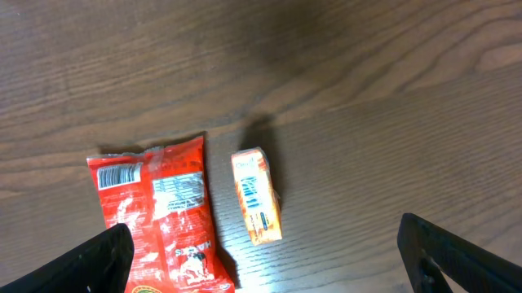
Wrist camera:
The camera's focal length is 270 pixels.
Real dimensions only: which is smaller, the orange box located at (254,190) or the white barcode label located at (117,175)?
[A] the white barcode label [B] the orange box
A

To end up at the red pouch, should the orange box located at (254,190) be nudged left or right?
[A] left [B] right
A

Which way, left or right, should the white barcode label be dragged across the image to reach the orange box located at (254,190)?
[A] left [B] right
B

